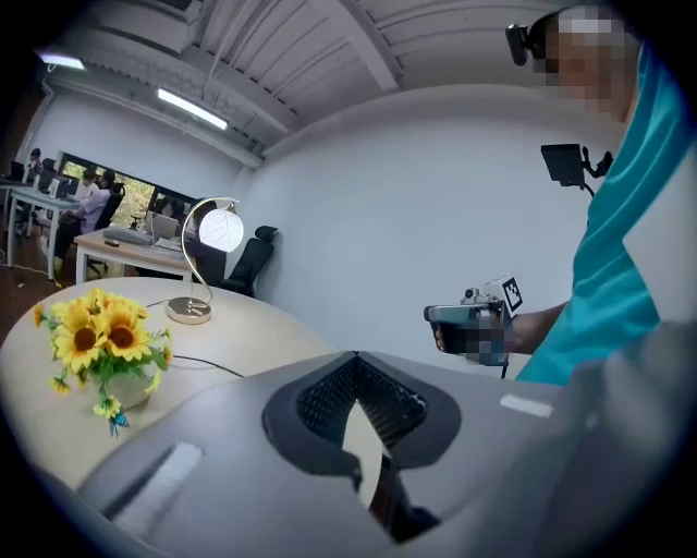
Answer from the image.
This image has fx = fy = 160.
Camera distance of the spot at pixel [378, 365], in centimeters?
Depth: 9.0 centimeters.
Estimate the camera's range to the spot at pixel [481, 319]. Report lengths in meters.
Depth: 0.204 meters.
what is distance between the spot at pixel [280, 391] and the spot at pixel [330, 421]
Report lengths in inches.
Roughly 1.8 inches in a straight line.
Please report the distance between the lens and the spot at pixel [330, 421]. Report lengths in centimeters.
Around 8.1 centimeters.
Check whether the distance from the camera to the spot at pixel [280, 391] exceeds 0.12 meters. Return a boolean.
False
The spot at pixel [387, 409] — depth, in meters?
It's roughly 0.078 meters from the lens.
